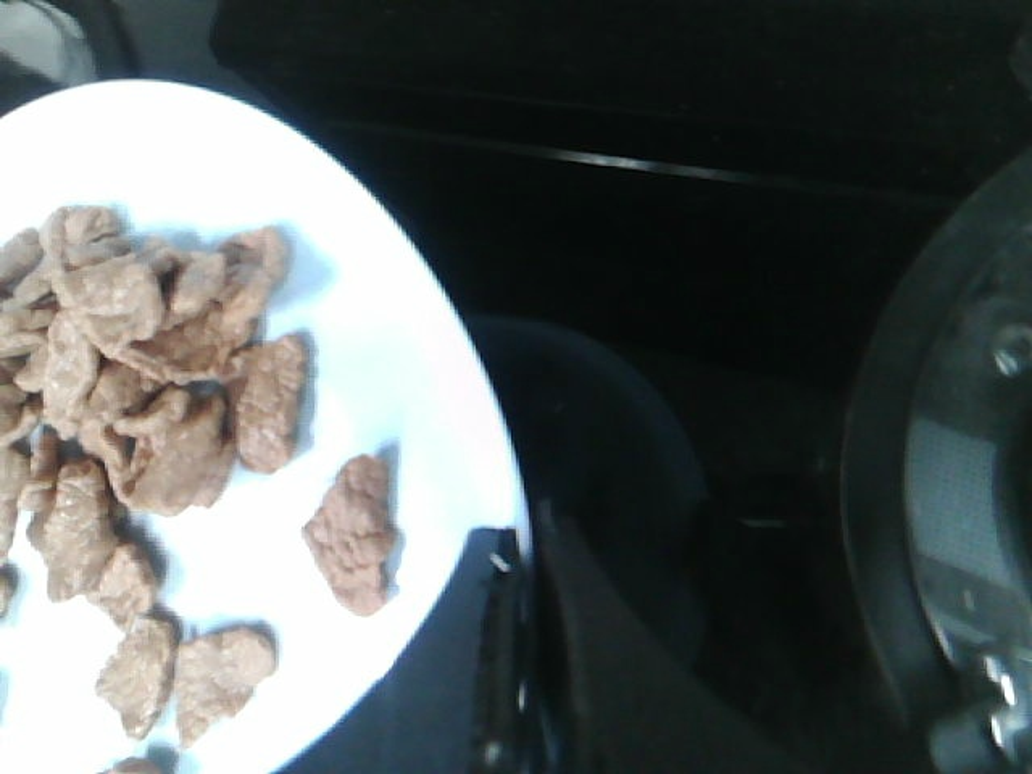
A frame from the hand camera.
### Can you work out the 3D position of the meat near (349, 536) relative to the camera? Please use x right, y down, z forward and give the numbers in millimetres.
(-28, 29, 138)

